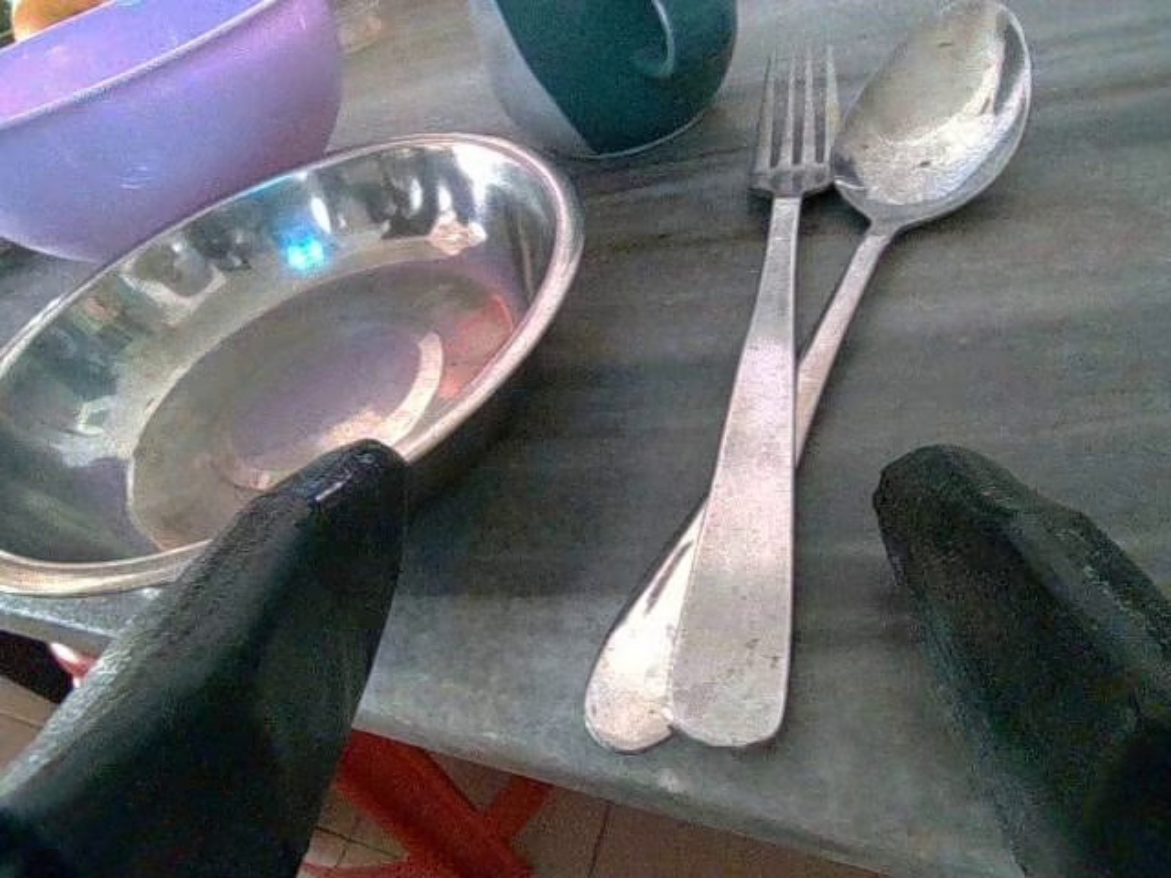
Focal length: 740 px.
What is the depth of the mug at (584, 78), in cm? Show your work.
Actual size ≈ 6.6 cm
Edges: (491, 78), (723, 78)
Apparent size = 723 - 491 = 232 px
Distance = focal length · actual size / apparent size = 740 · 6.6 / 232 = 21.1 cm
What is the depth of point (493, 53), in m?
0.206
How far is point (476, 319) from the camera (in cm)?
17.6
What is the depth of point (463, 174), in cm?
18.6
